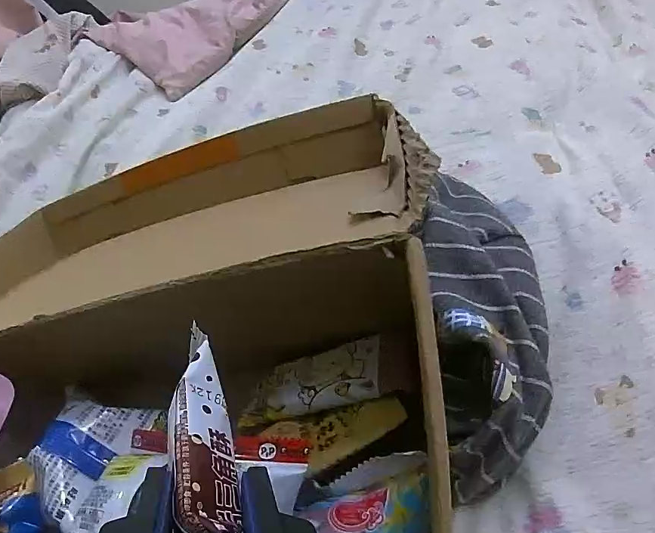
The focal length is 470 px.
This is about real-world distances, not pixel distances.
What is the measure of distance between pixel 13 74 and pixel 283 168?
0.634m

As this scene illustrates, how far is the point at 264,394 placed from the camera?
217 mm

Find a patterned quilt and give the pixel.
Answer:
(640, 238)

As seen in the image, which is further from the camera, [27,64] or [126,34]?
[126,34]

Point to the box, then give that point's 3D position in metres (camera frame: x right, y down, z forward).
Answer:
(431,390), at (0.030, 0.033, 0.126)

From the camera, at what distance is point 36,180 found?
49.3cm

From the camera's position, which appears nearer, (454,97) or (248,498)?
(248,498)

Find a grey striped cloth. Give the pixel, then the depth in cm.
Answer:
(489,330), 19.9 cm

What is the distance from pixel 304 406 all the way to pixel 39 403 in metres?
0.197

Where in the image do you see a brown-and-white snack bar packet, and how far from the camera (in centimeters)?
[198, 435], 10.5 centimeters

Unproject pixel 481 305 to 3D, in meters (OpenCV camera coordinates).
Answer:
(0.076, 0.016, 0.220)

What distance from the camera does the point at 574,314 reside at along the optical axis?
24.0 cm

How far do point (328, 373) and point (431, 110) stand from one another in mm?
288

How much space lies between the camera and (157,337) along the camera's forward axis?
0.652 feet

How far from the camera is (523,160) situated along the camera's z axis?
32.8cm

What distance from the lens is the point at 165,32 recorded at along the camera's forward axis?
0.709 meters

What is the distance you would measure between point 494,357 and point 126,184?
0.287 m

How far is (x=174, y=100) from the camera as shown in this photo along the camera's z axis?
645 millimetres

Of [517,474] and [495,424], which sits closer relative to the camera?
[495,424]

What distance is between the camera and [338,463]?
6.83 inches

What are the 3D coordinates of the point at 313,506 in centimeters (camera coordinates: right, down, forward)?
(-0.2, 8.5, 15.3)
